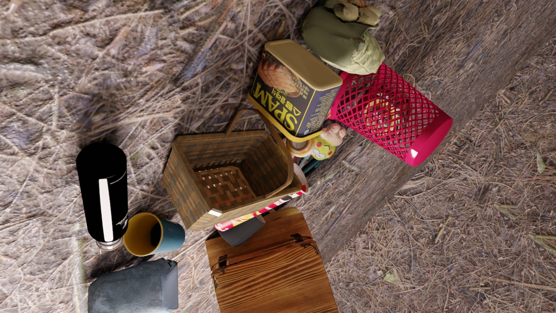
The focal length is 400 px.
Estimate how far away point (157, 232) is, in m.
0.731
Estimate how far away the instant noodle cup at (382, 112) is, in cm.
107.3
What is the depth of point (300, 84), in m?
0.603
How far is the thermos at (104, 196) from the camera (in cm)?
60.2
